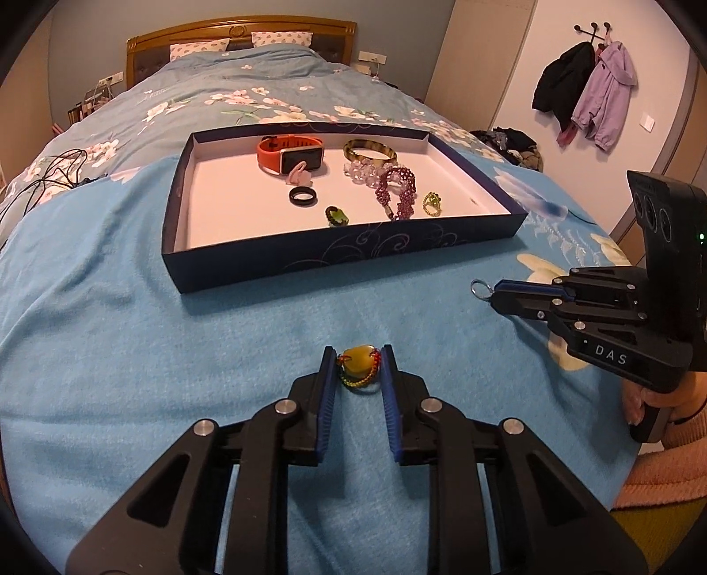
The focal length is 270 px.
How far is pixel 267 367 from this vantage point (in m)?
0.12

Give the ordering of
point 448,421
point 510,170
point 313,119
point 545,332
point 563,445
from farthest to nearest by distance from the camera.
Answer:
point 313,119
point 510,170
point 545,332
point 563,445
point 448,421

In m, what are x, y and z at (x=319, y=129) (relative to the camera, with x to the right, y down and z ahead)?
(-0.041, -0.173, 0.266)

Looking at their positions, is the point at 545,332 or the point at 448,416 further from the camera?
the point at 545,332

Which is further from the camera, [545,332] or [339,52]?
[339,52]

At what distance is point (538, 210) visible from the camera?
0.32 meters

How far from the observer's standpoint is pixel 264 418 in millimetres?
72

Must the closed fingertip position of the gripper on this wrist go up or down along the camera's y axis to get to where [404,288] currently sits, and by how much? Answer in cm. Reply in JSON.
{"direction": "up", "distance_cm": 3.3}

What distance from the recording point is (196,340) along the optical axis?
120 millimetres

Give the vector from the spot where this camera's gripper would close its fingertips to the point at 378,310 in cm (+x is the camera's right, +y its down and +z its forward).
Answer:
(1.3, -2.0, 2.6)

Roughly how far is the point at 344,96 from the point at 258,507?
112.7cm

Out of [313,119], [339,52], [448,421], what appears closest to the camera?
[448,421]

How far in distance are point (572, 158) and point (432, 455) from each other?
1.82 metres

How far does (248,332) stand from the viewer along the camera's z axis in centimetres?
13.0

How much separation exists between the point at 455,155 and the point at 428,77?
2.56 meters

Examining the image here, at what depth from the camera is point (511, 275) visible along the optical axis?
0.20m

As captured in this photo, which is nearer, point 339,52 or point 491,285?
point 491,285

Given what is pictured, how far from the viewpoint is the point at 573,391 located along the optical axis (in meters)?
0.14

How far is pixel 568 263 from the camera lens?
0.25m

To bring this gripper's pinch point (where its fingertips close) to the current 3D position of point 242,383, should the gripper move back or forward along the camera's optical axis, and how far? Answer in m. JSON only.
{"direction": "back", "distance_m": 0.018}

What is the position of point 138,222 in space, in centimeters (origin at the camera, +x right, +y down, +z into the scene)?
(-17.0, -4.9, 15.7)

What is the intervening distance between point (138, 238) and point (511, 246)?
32.1 centimetres

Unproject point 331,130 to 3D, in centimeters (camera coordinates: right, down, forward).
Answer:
(-2.8, -17.5, 27.2)

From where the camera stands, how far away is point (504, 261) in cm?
21.6

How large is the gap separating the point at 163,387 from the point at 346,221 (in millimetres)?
155

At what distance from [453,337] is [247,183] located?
20.1 cm

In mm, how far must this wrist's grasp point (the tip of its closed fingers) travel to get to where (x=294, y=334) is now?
33
